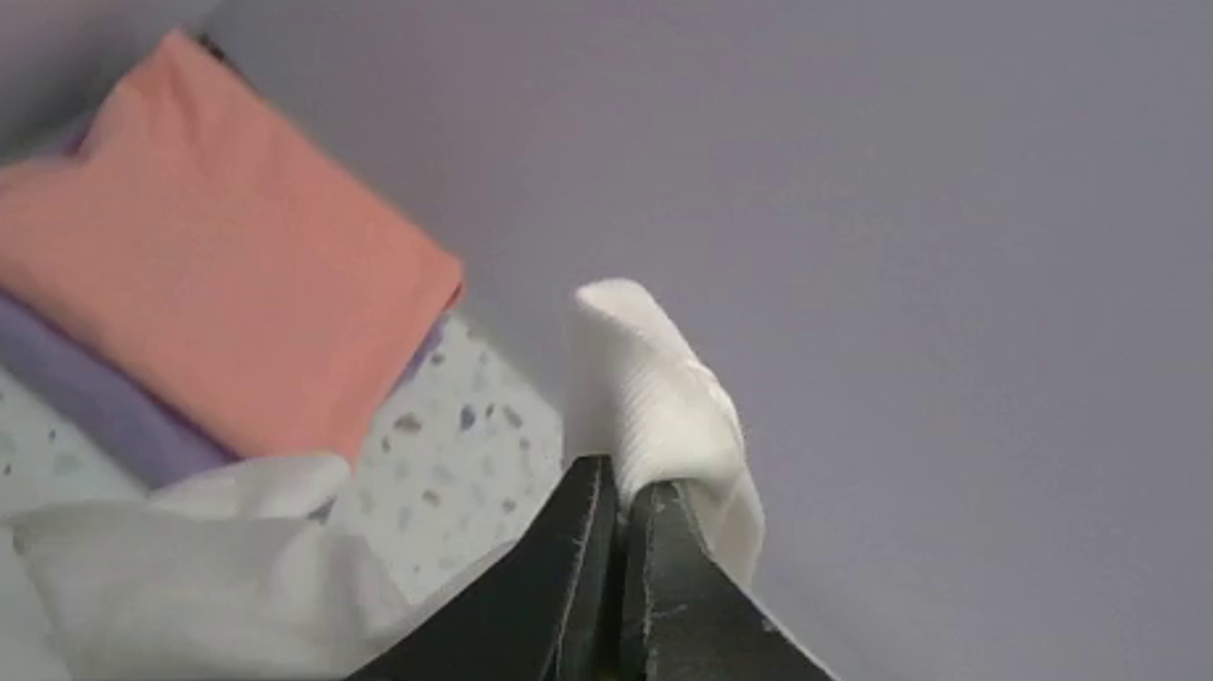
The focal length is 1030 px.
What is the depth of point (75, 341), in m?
0.524
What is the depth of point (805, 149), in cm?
69.4
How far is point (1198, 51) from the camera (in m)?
0.600
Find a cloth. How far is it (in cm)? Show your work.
Pixel: (196, 244)
Opposite edges: (77, 152), (399, 377)
Span in the image = sqrt((399 - 77)^2 + (377 - 152)^2) = 393 px
Physical span: about 21.6 cm
Distance = focal length * physical span / span in the image = 1030 * 21.6 / 393 = 56.6 cm
